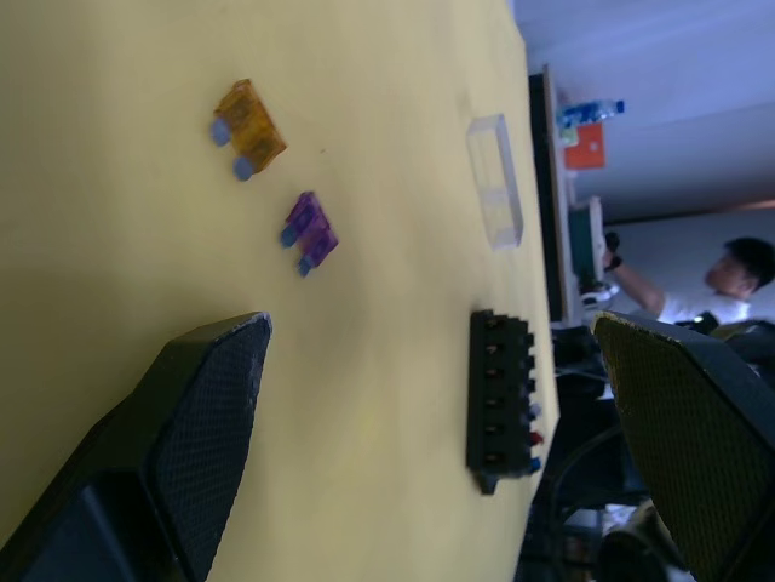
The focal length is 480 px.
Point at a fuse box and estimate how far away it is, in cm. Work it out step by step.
Position in the image: (501, 397)
Opposite edges: (500, 314), (500, 478)
Apparent size = 478 - 314 = 164 px
Real size ≈ 9.3 cm
Distance from the camera = focal length × real size / apparent size = 480 × 9.3 / 164 = 27.2 cm
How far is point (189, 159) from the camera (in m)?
0.095
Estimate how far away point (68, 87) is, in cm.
7.5
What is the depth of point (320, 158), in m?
0.139
